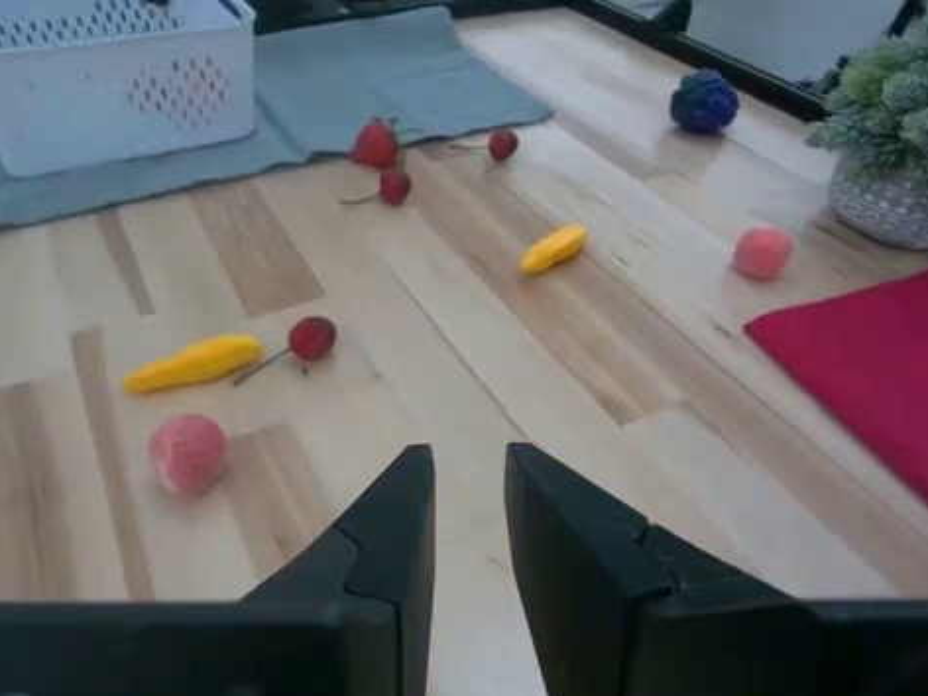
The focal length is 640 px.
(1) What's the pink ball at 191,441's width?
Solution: 30 mm
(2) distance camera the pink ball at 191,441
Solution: 250 mm
